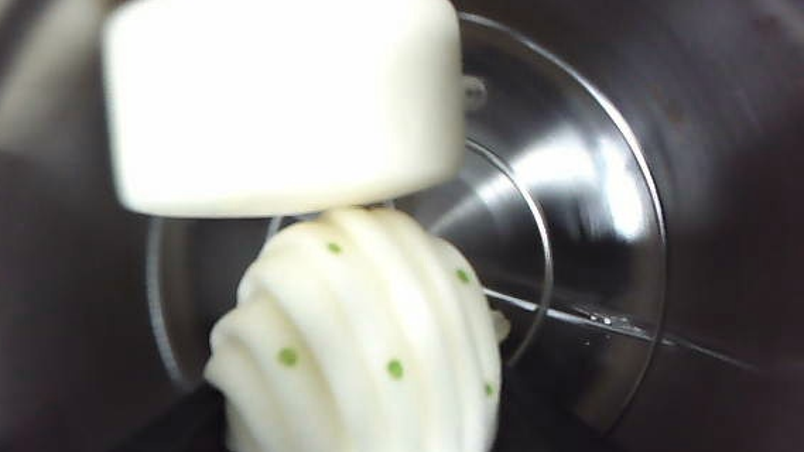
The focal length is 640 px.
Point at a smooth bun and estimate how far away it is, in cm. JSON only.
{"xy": [283, 86], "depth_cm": 9.3}
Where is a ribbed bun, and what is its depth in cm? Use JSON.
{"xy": [365, 390], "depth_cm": 9.3}
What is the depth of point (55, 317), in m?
0.119
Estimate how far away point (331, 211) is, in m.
0.101
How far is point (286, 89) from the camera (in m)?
0.094
